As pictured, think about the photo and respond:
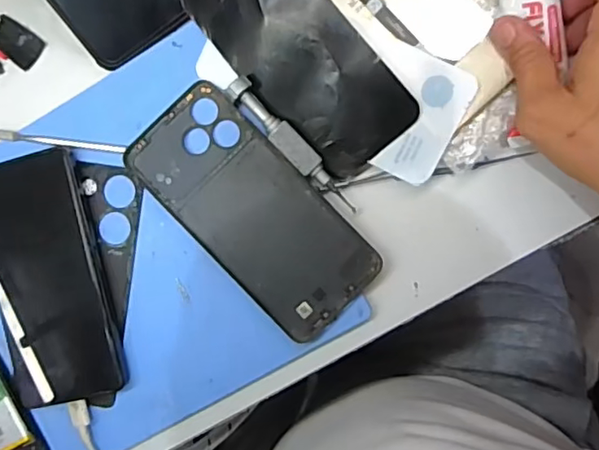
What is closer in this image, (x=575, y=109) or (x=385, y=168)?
(x=575, y=109)

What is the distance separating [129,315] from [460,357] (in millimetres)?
309

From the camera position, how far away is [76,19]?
0.36 m

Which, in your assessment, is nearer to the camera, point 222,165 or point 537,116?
point 537,116

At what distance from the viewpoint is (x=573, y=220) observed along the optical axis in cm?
36.1

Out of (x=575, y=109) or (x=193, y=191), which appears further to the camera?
(x=193, y=191)

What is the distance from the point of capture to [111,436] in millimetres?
385

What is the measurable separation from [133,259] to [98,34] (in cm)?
14.7

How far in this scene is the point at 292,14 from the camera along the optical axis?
13.55 inches

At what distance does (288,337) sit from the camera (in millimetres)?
366

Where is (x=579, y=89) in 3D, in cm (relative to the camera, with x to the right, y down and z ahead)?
(14.0, -6.8, 28.8)

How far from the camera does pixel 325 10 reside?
0.34 metres

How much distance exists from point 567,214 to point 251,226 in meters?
0.20

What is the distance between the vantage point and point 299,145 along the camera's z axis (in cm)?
35.8

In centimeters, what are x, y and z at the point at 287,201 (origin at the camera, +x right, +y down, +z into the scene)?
(-0.8, -1.5, 36.7)

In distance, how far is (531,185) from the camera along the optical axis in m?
0.36

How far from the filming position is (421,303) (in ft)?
1.22

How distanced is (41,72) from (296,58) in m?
0.18

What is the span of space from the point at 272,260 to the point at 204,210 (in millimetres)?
53

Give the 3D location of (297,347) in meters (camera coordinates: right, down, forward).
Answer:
(-0.001, 0.078, 0.366)

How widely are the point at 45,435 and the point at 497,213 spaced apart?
1.096 feet
